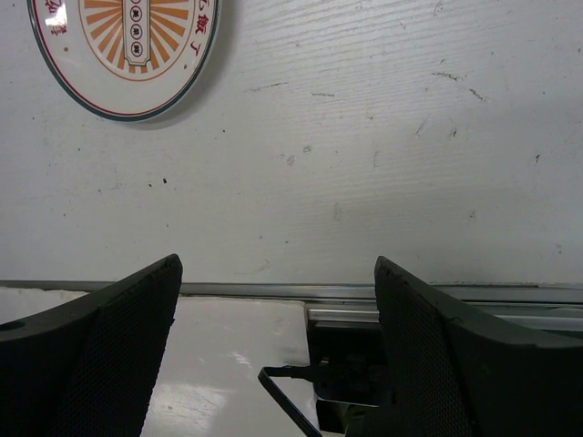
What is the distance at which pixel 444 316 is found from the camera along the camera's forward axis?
8.5 cm

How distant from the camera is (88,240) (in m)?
0.36

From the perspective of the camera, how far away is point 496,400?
0.06m

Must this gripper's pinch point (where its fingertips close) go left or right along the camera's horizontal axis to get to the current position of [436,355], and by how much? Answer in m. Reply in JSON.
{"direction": "right", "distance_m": 0.041}

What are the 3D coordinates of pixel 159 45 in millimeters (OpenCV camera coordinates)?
(-102, -139, 274)

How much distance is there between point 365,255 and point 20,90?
0.36 meters

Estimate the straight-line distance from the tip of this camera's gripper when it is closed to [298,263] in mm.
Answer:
140

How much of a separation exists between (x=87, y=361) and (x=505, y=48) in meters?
0.25

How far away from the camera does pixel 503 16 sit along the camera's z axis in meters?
0.20

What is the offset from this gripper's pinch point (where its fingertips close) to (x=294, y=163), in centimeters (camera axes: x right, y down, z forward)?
(0.8, -6.2, 11.9)

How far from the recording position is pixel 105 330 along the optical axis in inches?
3.46

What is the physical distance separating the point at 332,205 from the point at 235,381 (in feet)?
0.63

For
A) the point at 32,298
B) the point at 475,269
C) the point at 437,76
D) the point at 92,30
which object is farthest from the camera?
the point at 32,298

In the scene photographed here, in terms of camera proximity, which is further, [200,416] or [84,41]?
[200,416]

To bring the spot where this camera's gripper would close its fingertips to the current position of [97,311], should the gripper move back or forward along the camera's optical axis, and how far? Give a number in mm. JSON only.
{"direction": "back", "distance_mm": 64}

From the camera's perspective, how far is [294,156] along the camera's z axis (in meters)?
0.27

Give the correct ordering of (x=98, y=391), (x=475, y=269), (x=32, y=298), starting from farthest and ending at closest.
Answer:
(x=32, y=298) > (x=475, y=269) > (x=98, y=391)

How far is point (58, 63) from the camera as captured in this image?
0.30m

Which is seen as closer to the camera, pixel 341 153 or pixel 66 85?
pixel 341 153

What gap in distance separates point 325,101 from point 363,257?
0.383 ft

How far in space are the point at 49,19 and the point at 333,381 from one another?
0.39 metres

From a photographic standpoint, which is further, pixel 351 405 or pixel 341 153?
pixel 351 405

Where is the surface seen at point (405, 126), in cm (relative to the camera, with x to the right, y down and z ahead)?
(7.6, -6.5, 23.7)

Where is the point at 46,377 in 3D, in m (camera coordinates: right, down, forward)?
(-0.047, 0.029, 0.067)

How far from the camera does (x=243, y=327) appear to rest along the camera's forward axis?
314 millimetres

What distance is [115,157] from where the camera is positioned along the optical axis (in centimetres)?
32.2

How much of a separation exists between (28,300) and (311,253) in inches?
13.77
